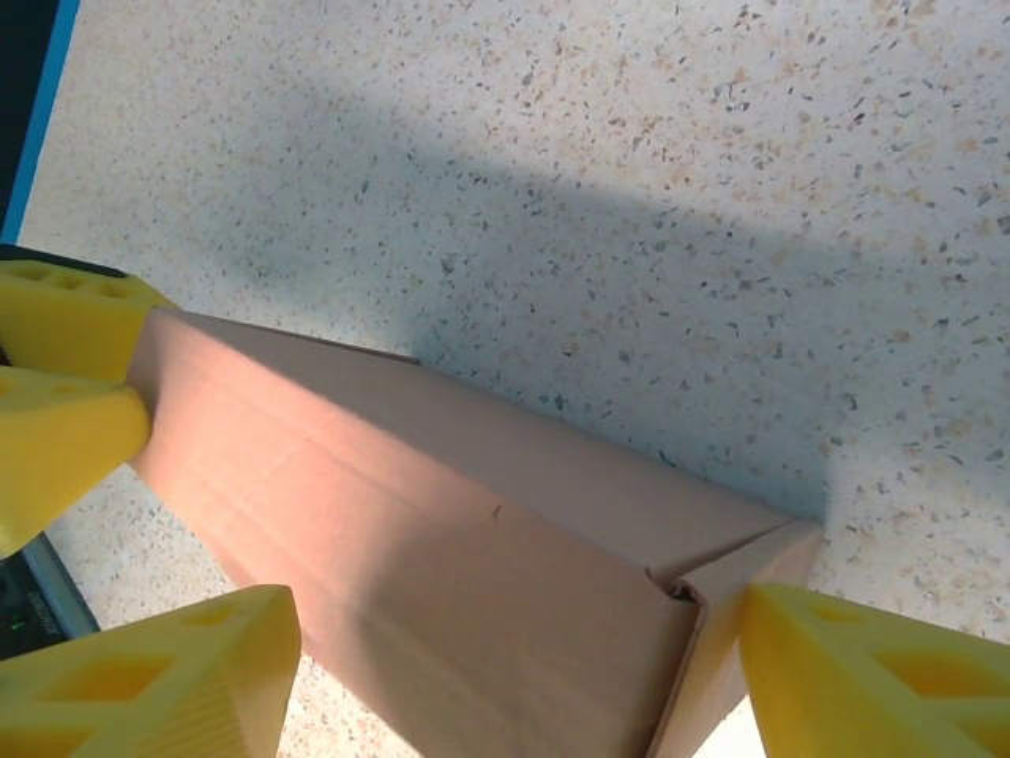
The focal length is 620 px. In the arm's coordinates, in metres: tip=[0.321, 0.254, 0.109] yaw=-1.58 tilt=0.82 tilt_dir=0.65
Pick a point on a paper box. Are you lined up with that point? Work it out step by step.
Paper box: at (521, 585)
Where the gripper would land if lowered vertically: (516, 614)
Error right in the picture: about 0.006 m
Error up in the picture: about 0.006 m
Picture right, in the arm's axes = (cos(yaw), sin(yaw)) = (cos(-1.58), sin(-1.58)) = (-0.009, -1.000)
Picture up, in the arm's axes = (-sin(yaw), cos(yaw)) = (1.000, -0.009)
Move = error right * picture right + error up * picture up = 0.006 * (-0.009, -1.000) + 0.006 * (1.000, -0.009) = (0.006, -0.006) m
Target = tip + move = (0.321, 0.254) + (0.006, -0.006) = (0.327, 0.248) m
Length of the move = sqrt(0.006^2 + (-0.006)^2) = 0.008 m
Lined up (within 0.02 m)? 0.008 < 0.02, so yes
